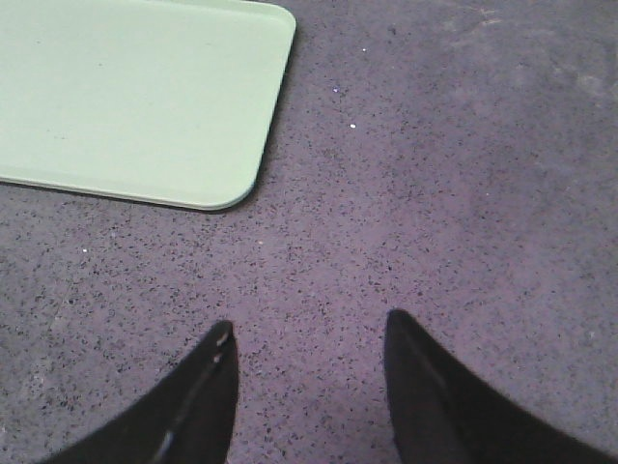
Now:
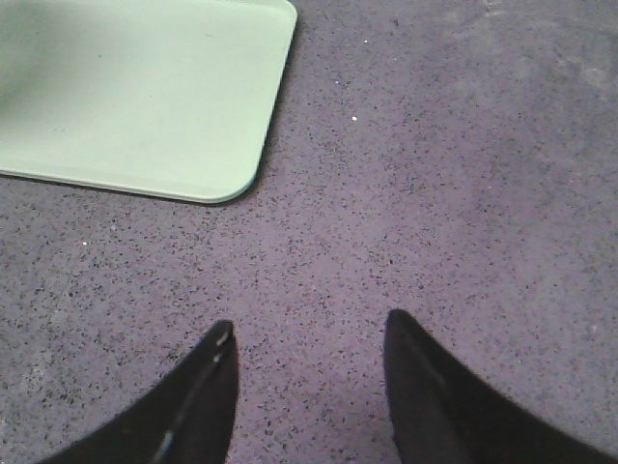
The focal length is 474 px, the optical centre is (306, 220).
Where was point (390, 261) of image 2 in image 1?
[389, 268]
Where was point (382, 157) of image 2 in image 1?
[381, 164]
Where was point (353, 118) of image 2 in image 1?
[352, 125]
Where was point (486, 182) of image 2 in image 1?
[483, 189]
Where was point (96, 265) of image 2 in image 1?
[96, 272]
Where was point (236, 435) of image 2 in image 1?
[235, 442]
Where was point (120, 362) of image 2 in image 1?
[120, 370]
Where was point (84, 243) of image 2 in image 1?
[84, 250]
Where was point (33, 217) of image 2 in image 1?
[33, 225]
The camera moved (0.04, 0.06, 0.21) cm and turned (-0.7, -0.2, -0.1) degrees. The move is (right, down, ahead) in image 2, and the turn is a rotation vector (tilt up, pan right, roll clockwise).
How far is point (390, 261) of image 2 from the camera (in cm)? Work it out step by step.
Match in image 1: (389, 268)
Lens distortion: small
With the camera's turn undone = (389, 268) rotated by (0.7, 0.2, 0.1) degrees = (391, 262)
Disparity in x = 391 − 390 = 1 px, too small to triangulate
Depth by eye ≈ 33.6 cm
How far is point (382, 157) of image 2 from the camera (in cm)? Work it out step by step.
Match in image 1: (381, 164)
Lens distortion: small
With the camera's turn undone = (381, 164) rotated by (0.7, 0.2, 0.1) degrees = (383, 158)
Disparity in x = 383 − 382 = 1 px, too small to triangulate
Depth by eye ≈ 39.1 cm
